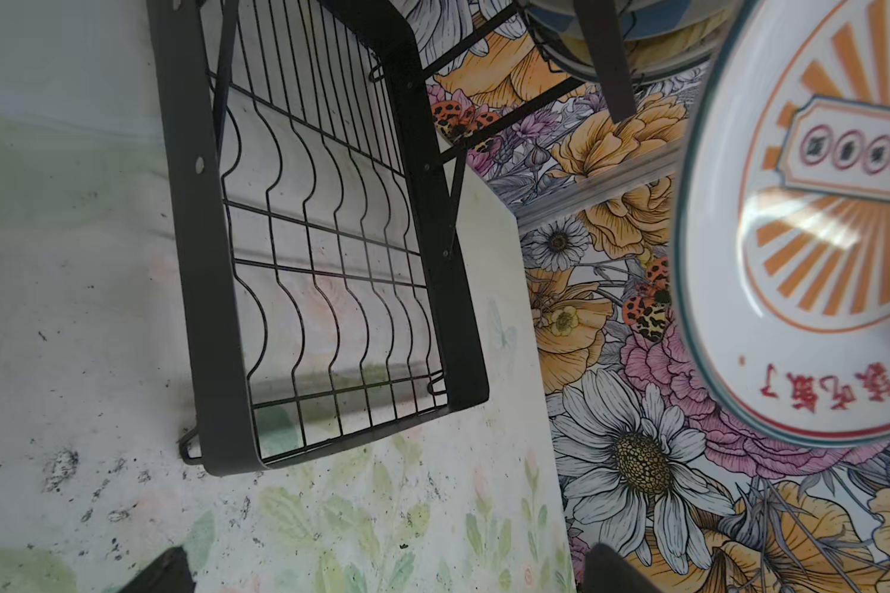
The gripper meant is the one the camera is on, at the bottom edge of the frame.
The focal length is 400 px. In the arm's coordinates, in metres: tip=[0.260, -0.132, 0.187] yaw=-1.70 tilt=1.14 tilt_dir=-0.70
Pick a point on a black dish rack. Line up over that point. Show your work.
Black dish rack: pixel (335, 335)
Spot straight below the gripper: (111, 551)
Gap right in the picture ≈ 0.125 m
Gap up in the picture ≈ 0.147 m
Picture right, in the arm's axes = (cos(yaw), sin(yaw)) = (cos(-1.70), sin(-1.70)) = (-0.129, -0.992)
Picture up, in the arm's axes = (-sin(yaw), cos(yaw)) = (0.992, -0.129)
Move = gap right * picture right + gap up * picture up = 0.125 * (-0.129, -0.992) + 0.147 * (0.992, -0.129) = (0.130, -0.143) m
Goal = tip + move = (0.260, -0.132) + (0.130, -0.143) = (0.390, -0.275) m
Distance to move = sqrt(0.130^2 + (-0.143)^2) = 0.193 m
Lined up before moving (within 0.02 m)? 0.193 >= 0.02, so no
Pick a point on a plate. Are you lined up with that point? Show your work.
Plate: pixel (830, 139)
Spot straight below the gripper: (111, 551)
Gap right in the picture ≈ 0.097 m
Gap up in the picture ≈ 0.125 m
Picture right, in the arm's axes = (cos(yaw), sin(yaw)) = (cos(-1.70), sin(-1.70)) = (-0.129, -0.992)
Picture up, in the arm's axes = (-sin(yaw), cos(yaw)) = (0.992, -0.129)
Move = gap right * picture right + gap up * picture up = 0.097 * (-0.129, -0.992) + 0.125 * (0.992, -0.129) = (0.111, -0.112) m
Goal = tip + move = (0.260, -0.132) + (0.111, -0.112) = (0.371, -0.244) m
Distance to move = sqrt(0.111^2 + (-0.112)^2) = 0.158 m
Lined up (within 0.02 m)? 0.158 >= 0.02, so no
